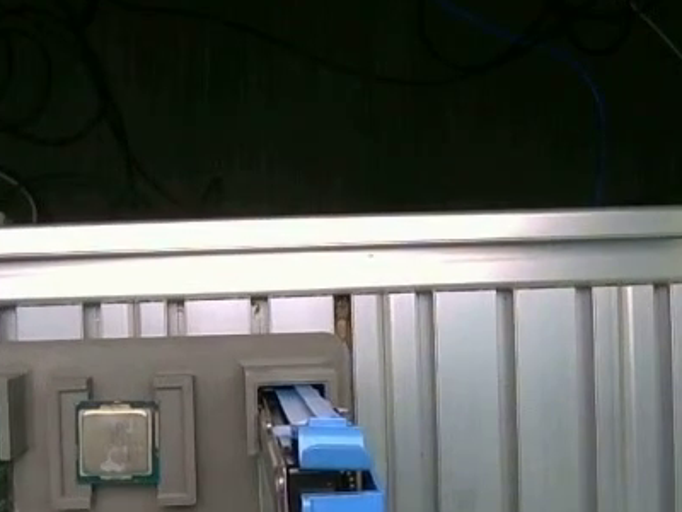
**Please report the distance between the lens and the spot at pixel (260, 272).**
Approximately 32 cm

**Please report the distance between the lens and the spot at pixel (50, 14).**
Approximately 113 cm

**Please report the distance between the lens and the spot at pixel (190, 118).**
Approximately 114 cm

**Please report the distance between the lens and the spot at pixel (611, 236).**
Approximately 34 cm

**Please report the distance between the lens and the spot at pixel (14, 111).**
Approximately 111 cm

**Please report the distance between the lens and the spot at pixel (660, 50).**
Approximately 126 cm

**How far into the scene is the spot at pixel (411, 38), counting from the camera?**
Approximately 120 cm

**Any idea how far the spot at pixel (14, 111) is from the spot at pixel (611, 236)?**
Approximately 105 cm

